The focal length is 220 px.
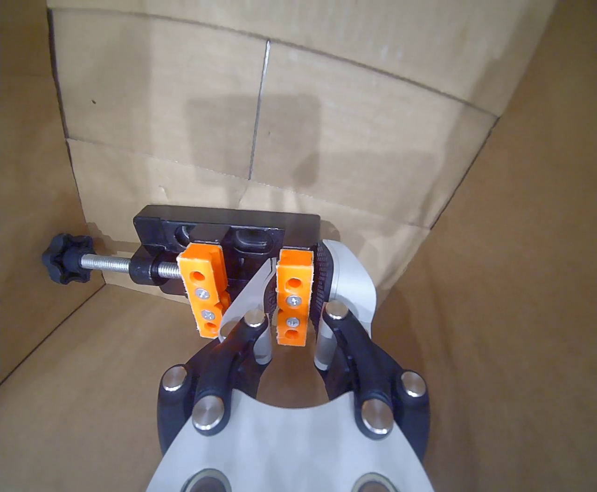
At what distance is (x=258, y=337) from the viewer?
6.9 cm

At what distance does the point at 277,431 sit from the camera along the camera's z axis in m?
0.048

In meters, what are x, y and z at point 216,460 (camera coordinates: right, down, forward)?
(-0.015, 0.040, 0.044)

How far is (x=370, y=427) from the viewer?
45 mm

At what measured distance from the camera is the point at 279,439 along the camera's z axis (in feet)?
0.154

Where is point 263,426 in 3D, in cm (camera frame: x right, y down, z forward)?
(-0.6, 3.7, 4.8)

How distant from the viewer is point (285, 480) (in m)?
0.042

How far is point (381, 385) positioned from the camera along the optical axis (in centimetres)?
5.3

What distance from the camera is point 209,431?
0.045 m

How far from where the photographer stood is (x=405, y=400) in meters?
0.053
